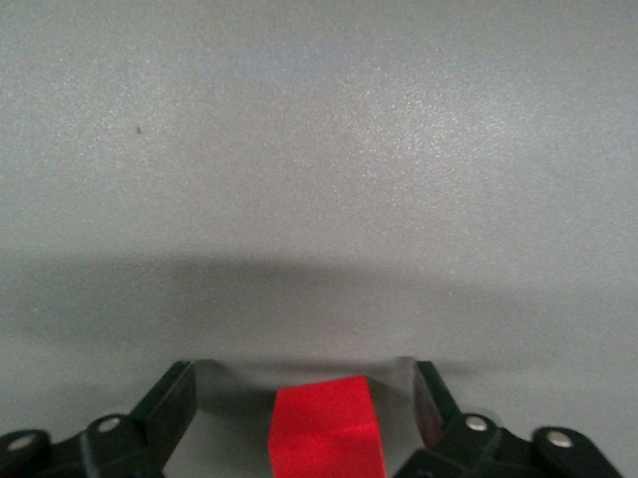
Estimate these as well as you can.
Question: Could you estimate how far point (265, 228) is from the camera (mm)? Tell me briefly.
Answer: I'd estimate 149 mm.

Question: I want to know how far point (531, 147) is from the camera. I need it in mm. Tell me briefly.
Answer: About 151 mm from the camera.

Question: How much distance separates the camera from point (403, 431) (mm)? Tell me briefly.
Answer: 157 mm, roughly.

